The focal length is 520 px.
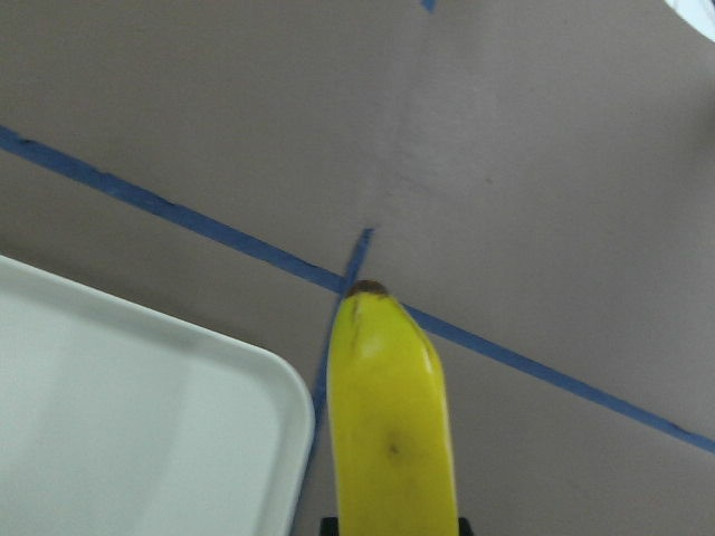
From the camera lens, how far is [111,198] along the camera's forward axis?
24.4 cm

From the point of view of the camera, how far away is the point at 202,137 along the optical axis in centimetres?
26.9

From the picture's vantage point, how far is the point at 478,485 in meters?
0.316

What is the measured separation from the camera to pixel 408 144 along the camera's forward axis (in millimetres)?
333

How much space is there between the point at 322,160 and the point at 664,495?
1.178 feet

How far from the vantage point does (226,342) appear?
0.248 metres

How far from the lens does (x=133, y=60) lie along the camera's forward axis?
0.258 metres

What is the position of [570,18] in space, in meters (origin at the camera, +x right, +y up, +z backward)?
(0.179, 0.214, -0.438)

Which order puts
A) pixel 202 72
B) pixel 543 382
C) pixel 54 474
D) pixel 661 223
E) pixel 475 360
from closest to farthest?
pixel 54 474
pixel 202 72
pixel 475 360
pixel 543 382
pixel 661 223

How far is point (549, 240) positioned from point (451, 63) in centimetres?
14.5

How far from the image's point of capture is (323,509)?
0.875 ft

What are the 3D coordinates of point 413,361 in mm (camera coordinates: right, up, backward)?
(16, -26, -148)

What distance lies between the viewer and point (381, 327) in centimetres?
15.6

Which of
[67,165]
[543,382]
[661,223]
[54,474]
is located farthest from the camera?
[661,223]

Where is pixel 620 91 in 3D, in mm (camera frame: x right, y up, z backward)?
(231, 158, -456)

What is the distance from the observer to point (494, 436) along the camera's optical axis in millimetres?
328

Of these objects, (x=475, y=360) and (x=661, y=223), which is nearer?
(x=475, y=360)

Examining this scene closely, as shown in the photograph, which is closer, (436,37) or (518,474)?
(518,474)

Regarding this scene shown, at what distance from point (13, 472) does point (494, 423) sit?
25.6 centimetres

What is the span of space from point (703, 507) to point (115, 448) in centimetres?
44.2

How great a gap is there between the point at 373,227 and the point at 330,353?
0.156 m

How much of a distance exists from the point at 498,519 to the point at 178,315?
0.227 meters

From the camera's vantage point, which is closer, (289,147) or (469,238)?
(289,147)
